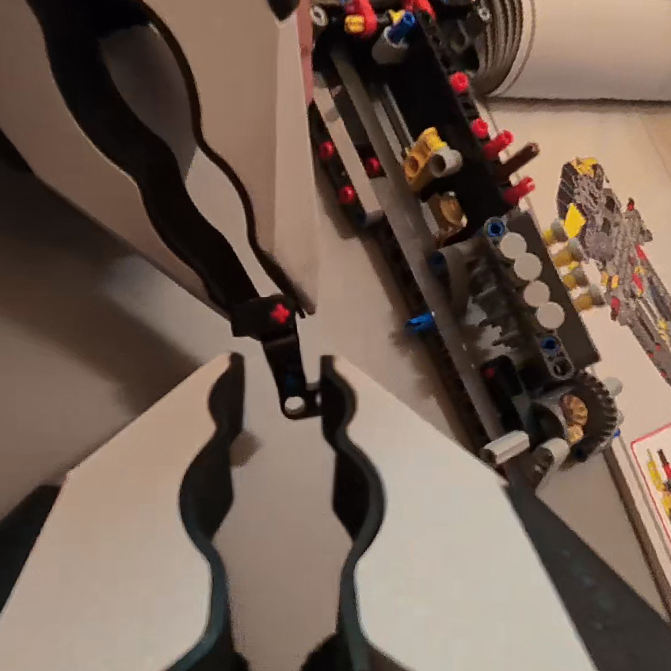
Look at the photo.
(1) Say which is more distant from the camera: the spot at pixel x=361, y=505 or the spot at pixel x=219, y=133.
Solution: the spot at pixel x=219, y=133
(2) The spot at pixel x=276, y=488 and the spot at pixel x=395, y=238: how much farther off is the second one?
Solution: 4.8 cm
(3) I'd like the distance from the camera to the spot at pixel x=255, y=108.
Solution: 12.9 cm
